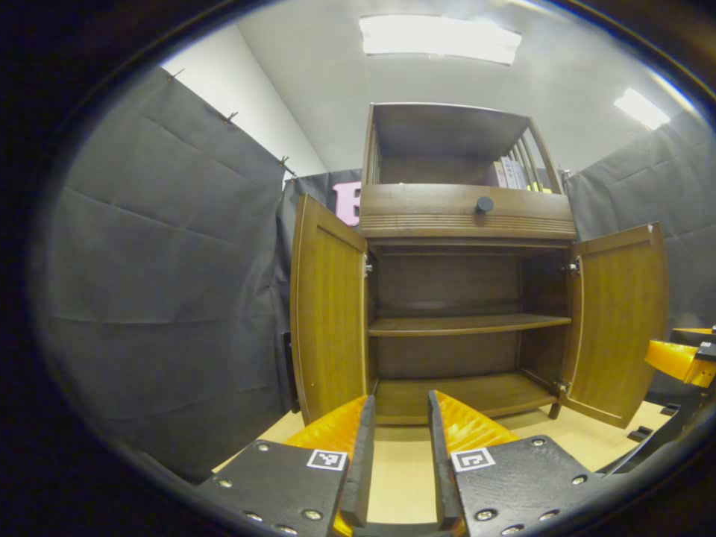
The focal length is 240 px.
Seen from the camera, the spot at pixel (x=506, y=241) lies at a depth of fifty-three centimetres.
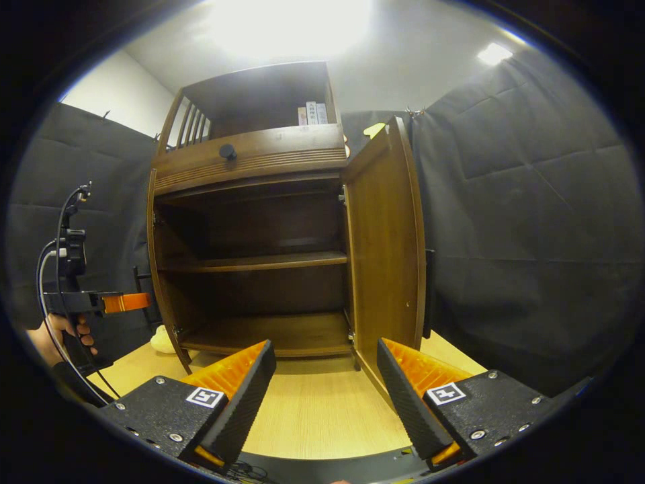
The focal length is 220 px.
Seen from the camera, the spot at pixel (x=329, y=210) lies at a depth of seventy-seven centimetres.
